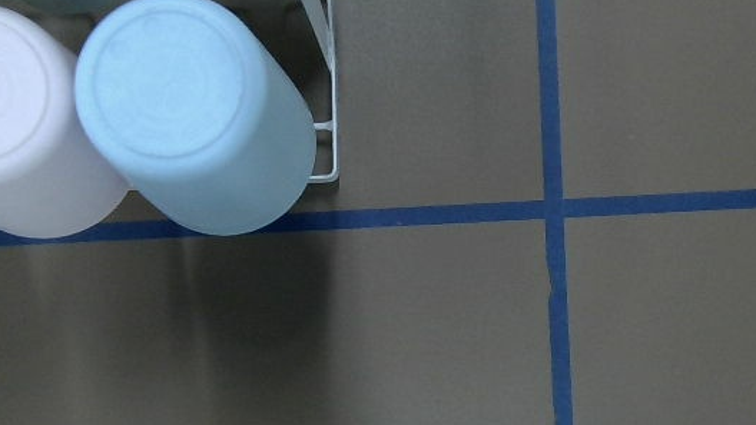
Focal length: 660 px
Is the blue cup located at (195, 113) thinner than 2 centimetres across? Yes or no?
No
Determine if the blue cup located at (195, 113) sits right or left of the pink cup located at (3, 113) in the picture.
Right
